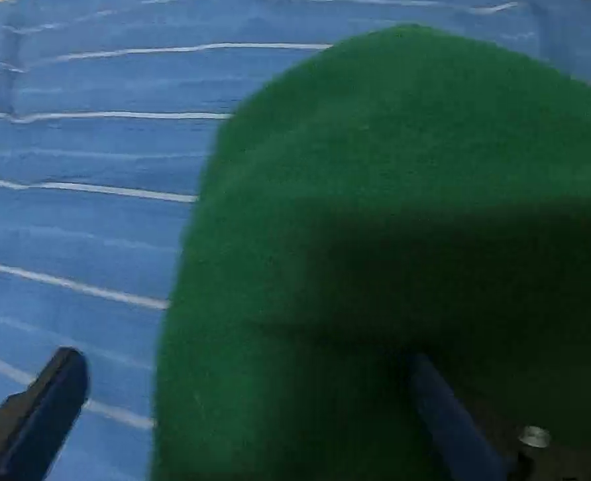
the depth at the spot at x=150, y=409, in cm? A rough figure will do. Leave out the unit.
19
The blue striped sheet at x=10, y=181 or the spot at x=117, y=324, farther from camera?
blue striped sheet at x=10, y=181
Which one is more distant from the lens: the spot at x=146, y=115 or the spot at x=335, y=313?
spot at x=146, y=115
